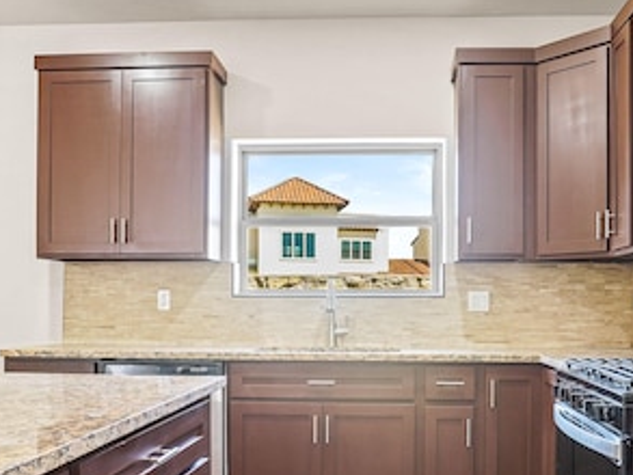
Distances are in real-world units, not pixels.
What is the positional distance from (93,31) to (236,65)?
33.2 inches

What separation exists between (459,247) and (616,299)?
923 millimetres

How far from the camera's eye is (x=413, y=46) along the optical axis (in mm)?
3773

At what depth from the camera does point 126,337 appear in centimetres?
382

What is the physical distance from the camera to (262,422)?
3.10 meters

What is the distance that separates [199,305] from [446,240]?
55.1 inches

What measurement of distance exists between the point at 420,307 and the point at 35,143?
2.33m

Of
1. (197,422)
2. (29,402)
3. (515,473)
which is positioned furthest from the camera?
(515,473)

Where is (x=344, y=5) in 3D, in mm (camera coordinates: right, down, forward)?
(163, -1198, 3685)

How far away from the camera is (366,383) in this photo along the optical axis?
3042 millimetres

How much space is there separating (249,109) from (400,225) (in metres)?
1.05

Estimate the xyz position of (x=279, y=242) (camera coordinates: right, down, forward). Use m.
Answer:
(-0.19, 0.04, 3.81)

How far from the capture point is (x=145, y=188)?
353 centimetres

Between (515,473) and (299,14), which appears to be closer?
(515,473)

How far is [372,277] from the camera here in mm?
3726

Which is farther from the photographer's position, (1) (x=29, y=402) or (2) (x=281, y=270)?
(2) (x=281, y=270)

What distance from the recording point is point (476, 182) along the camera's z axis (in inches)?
131

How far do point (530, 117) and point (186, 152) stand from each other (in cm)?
170

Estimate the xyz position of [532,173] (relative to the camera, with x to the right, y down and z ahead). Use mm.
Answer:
(1061, -306, 3265)

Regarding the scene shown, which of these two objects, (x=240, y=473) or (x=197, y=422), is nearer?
(x=197, y=422)

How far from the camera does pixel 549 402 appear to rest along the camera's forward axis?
9.32 feet

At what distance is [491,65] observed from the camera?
3.34 m

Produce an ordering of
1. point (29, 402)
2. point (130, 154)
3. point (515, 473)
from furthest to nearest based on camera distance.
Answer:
point (130, 154)
point (515, 473)
point (29, 402)
